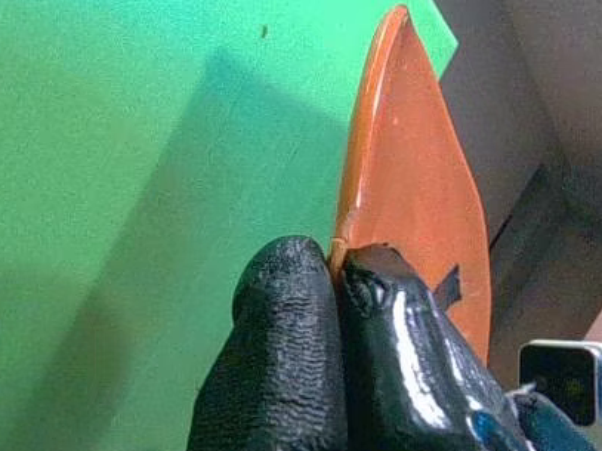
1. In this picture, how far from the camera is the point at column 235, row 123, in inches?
Around 17.0 in.
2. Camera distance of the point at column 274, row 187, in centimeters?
Around 49.7 cm.
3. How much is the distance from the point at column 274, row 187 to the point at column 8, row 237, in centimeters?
Around 22.2 cm.
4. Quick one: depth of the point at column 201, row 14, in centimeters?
Around 36.3 cm.
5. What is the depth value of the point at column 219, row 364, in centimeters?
Around 6.9 cm.
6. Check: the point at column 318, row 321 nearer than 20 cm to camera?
Yes.
